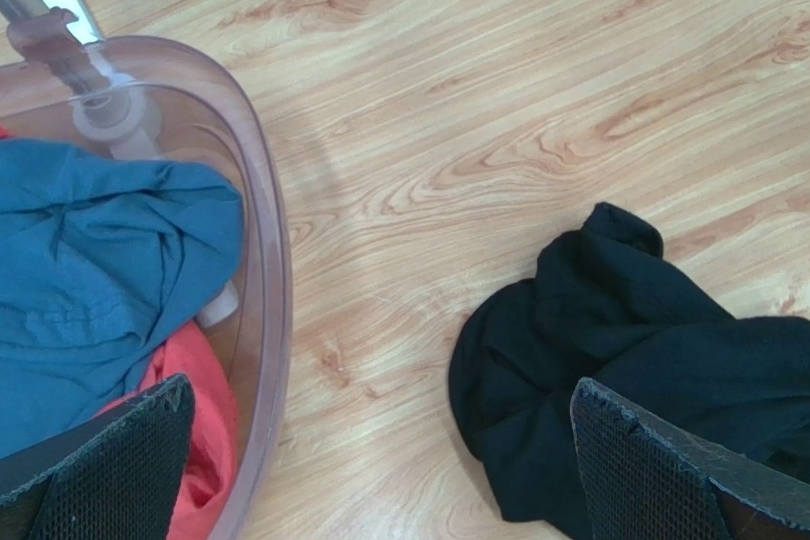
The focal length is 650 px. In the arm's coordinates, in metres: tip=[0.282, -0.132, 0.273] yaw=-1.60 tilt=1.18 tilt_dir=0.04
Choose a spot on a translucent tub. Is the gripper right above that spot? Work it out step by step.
Translucent tub: at (132, 97)
Going straight down, the gripper lands at: (445, 468)
Gap right in the image ≈ -0.172 m
Gap up in the image ≈ 0.200 m
Image right, in the arm's axes = (cos(yaw), sin(yaw)) = (cos(-1.60), sin(-1.60)) = (-0.029, -1.000)
Image up, in the arm's axes = (-sin(yaw), cos(yaw)) = (1.000, -0.029)
Move = gap right × image right + gap up × image up = -0.172 × (-0.029, -1.000) + 0.200 × (1.000, -0.029) = (0.205, 0.166) m
Target = tip + move = (0.282, -0.132) + (0.205, 0.166) = (0.487, 0.034) m
Length of the move = √(0.205² + 0.166²) = 0.264 m
Lined up (within 0.02 m)? 0.264 ≥ 0.02, so no
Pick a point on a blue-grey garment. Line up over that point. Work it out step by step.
Blue-grey garment: at (70, 249)
Going straight down, the gripper lands at: (445, 468)
Gap right in the image ≈ -0.226 m
Gap up in the image ≈ 0.125 m
Image right, in the arm's axes = (cos(yaw), sin(yaw)) = (cos(-1.60), sin(-1.60)) = (-0.029, -1.000)
Image up, in the arm's axes = (-sin(yaw), cos(yaw)) = (1.000, -0.029)
Move = gap right × image right + gap up × image up = -0.226 × (-0.029, -1.000) + 0.125 × (1.000, -0.029) = (0.132, 0.222) m
Target = tip + move = (0.282, -0.132) + (0.132, 0.222) = (0.414, 0.090) m
Length of the move = √(0.132² + 0.222²) = 0.258 m
Lined up before moving (within 0.02 m)? 0.258 ≥ 0.02, so no
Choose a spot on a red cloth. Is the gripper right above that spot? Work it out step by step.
Red cloth: at (186, 354)
Going straight down, the gripper lands at: (445, 468)
Gap right in the image ≈ -0.143 m
Gap up in the image ≈ 0.058 m
Image right, in the arm's axes = (cos(yaw), sin(yaw)) = (cos(-1.60), sin(-1.60)) = (-0.029, -1.000)
Image up, in the arm's axes = (-sin(yaw), cos(yaw)) = (1.000, -0.029)
Move = gap right × image right + gap up × image up = -0.143 × (-0.029, -1.000) + 0.058 × (1.000, -0.029) = (0.062, 0.141) m
Target = tip + move = (0.282, -0.132) + (0.062, 0.141) = (0.344, 0.009) m
Length of the move = √(0.062² + 0.141²) = 0.154 m
Lined up (within 0.02 m)? 0.154 ≥ 0.02, so no
